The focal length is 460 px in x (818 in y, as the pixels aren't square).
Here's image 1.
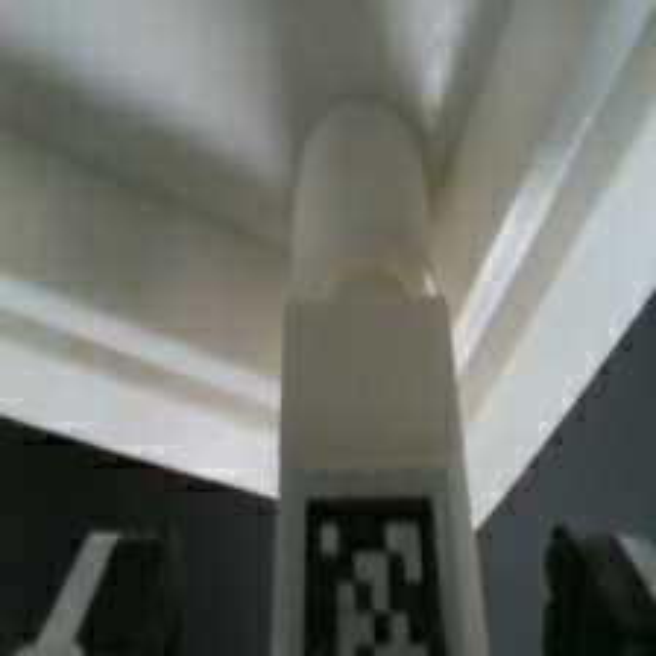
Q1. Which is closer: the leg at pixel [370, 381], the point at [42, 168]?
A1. The leg at pixel [370, 381].

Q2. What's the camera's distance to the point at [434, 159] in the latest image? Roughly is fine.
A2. Roughly 121 millimetres.

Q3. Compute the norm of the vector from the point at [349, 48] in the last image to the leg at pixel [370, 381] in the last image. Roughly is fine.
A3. Roughly 50 millimetres.

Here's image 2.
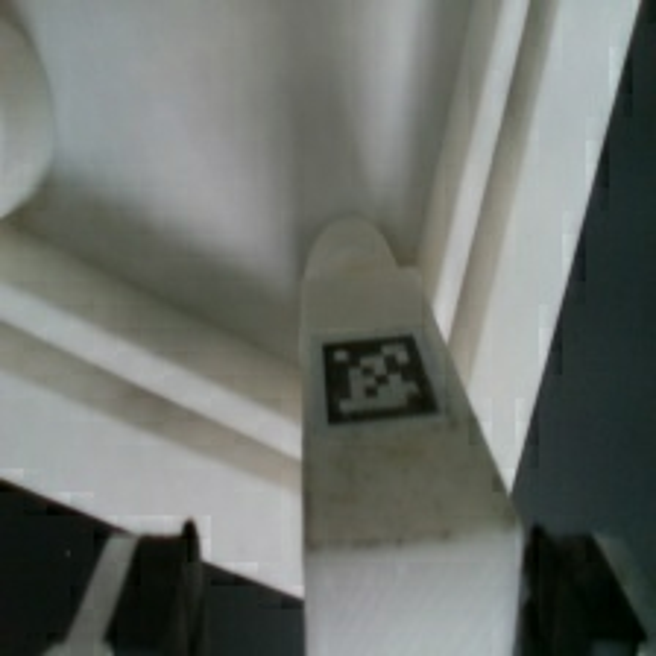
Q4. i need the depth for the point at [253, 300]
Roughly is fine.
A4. Roughly 160 millimetres.

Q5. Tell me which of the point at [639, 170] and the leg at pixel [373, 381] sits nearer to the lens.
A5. The leg at pixel [373, 381].

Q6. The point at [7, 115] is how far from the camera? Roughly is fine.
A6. Roughly 124 millimetres.

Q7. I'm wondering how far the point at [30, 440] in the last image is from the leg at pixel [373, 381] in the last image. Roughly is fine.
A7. Roughly 108 millimetres.

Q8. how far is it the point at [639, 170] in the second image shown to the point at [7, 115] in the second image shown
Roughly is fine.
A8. Roughly 195 millimetres.

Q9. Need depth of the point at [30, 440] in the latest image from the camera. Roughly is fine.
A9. Roughly 137 millimetres.

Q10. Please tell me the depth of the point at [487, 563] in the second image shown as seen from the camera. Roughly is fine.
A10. Roughly 68 millimetres.

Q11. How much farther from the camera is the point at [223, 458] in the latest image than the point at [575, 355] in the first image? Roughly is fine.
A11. 31 millimetres.

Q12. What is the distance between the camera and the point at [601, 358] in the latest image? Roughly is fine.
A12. Roughly 170 millimetres.

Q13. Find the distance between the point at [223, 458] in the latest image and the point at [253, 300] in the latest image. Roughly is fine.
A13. Roughly 34 millimetres.

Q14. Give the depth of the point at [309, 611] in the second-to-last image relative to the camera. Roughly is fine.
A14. Roughly 63 millimetres.

